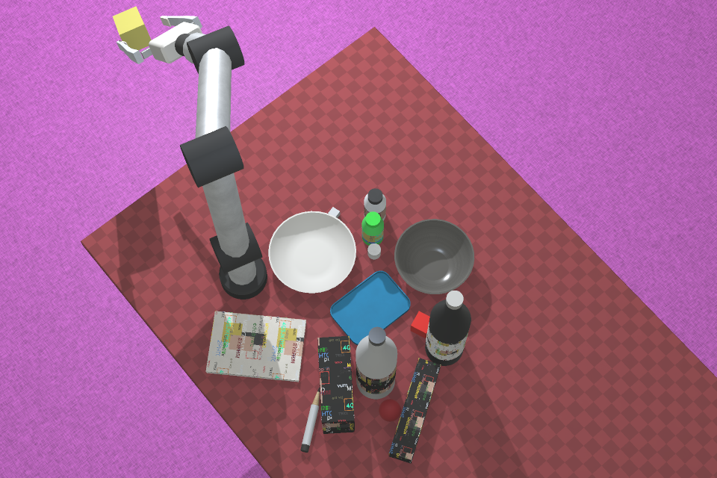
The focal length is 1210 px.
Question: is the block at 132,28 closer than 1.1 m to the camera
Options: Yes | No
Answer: No

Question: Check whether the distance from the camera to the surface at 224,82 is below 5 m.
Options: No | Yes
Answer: Yes

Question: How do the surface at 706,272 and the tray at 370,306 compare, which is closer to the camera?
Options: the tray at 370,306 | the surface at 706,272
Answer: the tray at 370,306

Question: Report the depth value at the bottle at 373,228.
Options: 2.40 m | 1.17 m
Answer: 2.40 m

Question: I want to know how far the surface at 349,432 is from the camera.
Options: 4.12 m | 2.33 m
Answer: 2.33 m

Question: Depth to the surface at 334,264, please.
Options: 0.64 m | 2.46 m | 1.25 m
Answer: 2.46 m

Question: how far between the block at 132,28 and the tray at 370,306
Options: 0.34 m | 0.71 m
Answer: 0.71 m

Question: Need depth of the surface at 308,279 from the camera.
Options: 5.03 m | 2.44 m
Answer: 2.44 m

